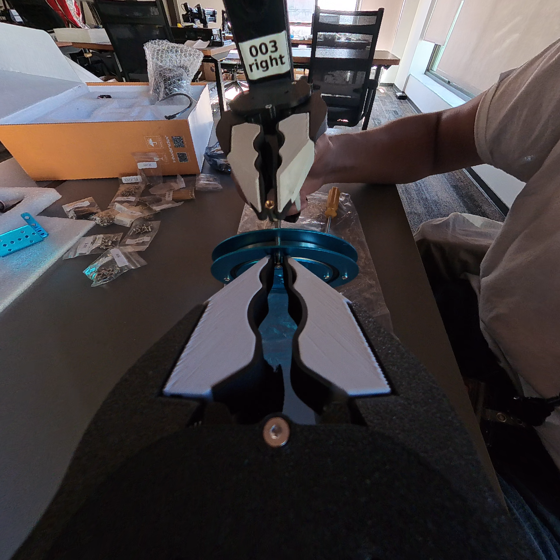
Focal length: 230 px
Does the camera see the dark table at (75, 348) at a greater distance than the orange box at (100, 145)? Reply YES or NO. NO
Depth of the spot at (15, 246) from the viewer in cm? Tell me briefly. 27.9 centimetres.
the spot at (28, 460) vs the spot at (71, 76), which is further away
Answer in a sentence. The more distant is the spot at (71, 76).
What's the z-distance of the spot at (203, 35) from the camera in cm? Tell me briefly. Maybe 211.9 centimetres.
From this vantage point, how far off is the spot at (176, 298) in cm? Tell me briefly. About 24.9 centimetres from the camera.
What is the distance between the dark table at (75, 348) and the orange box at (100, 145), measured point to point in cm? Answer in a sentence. They're about 34.2 centimetres apart.
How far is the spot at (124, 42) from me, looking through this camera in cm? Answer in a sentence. It's roughly 163.3 centimetres from the lens.
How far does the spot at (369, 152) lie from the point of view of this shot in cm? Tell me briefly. Close to 34.9 centimetres.
